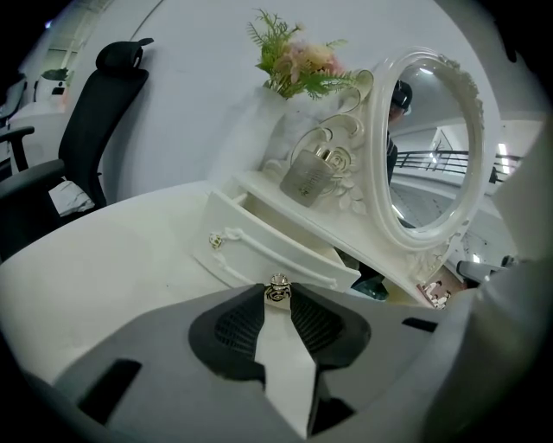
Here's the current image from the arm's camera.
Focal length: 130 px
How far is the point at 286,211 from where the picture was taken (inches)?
~6.2 inches
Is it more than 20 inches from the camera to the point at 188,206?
No
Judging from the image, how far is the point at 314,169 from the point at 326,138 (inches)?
~4.2 inches
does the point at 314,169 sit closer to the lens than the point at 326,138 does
Yes
